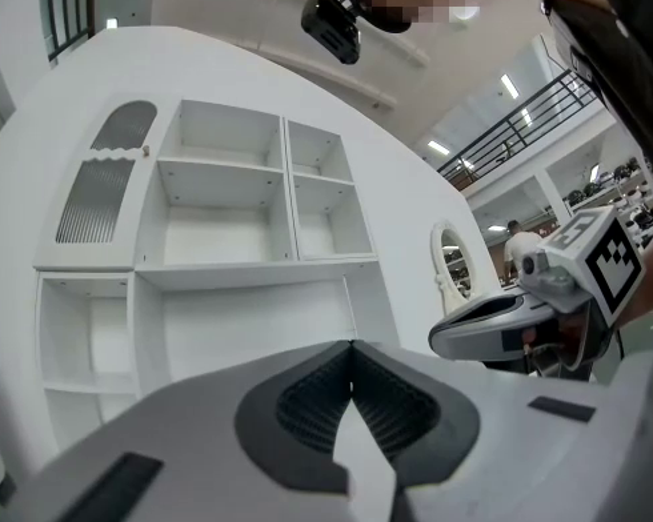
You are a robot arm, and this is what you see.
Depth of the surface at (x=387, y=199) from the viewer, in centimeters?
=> About 126.4 cm from the camera.
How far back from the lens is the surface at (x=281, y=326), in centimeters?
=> About 72.4 cm.
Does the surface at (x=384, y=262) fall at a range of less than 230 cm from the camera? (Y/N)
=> Y.
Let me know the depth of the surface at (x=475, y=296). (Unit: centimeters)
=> That's 132.8 cm.
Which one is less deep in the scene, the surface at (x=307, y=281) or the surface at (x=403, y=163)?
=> The surface at (x=307, y=281), by the look of it.
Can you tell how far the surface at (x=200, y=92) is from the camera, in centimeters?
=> Maybe 88.4 cm.
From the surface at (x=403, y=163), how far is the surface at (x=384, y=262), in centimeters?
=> About 107.6 cm, straight-line.
